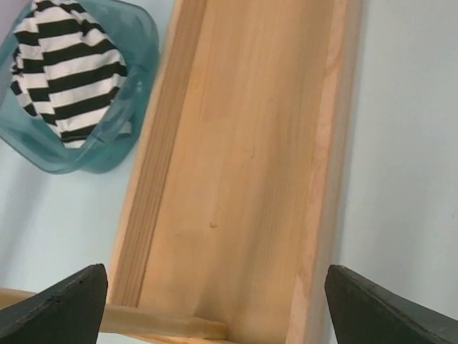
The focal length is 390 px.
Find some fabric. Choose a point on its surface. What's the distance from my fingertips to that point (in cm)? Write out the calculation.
Where the fingertips would meet: at (215, 268), depth ≈ 14.9 cm
Fabric: at (68, 68), depth ≈ 54.0 cm
Ahead = object depth - fingertip depth = 54.0 - 14.9 = 39.1 cm
Right of the fingertips ≈ -20.7 cm
Down from the fingertips ≈ -23.2 cm
Distance = √(ahead² + right² + down²) = √(39.1² + (-20.7)² + (-23.2)²) = 50.0 cm
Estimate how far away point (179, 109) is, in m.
0.518
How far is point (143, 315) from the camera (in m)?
0.292
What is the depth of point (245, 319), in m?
0.399
